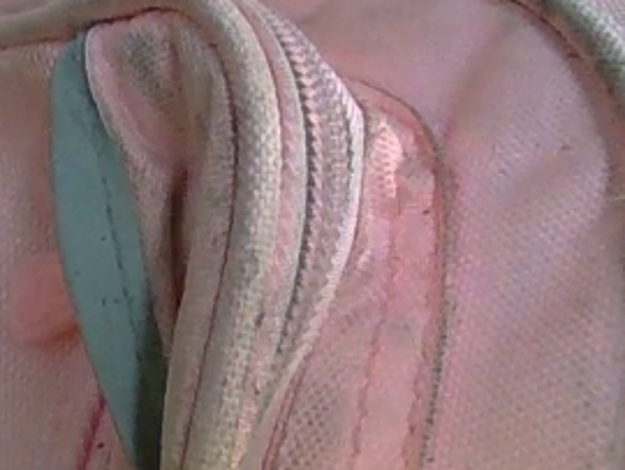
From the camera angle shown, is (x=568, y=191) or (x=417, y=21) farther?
(x=417, y=21)

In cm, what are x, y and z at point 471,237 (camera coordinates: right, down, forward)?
(1.8, 0.0, 10.9)

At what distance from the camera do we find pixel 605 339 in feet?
0.325

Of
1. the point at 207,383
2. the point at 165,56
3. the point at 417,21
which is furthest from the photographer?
the point at 417,21

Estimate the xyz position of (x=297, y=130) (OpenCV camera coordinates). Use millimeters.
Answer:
(-2, -10, 92)

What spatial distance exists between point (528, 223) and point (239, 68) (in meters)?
0.038

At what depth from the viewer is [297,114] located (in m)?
0.092

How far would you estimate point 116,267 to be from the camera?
100mm

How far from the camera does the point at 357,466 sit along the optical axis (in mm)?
96

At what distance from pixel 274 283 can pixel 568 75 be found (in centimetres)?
5.0

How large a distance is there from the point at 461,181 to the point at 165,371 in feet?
0.140

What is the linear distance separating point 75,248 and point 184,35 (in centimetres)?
2.7

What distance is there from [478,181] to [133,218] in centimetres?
4.1

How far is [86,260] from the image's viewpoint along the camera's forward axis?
0.101m

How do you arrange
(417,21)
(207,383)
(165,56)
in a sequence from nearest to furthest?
(207,383) < (165,56) < (417,21)

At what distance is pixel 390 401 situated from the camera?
0.325 feet

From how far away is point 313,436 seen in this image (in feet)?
0.312

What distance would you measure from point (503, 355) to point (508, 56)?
0.131 feet

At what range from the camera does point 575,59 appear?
115mm

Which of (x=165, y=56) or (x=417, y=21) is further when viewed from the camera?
(x=417, y=21)

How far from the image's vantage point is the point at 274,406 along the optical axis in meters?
0.089

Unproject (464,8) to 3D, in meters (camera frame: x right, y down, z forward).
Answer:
(0.020, -0.031, 0.128)
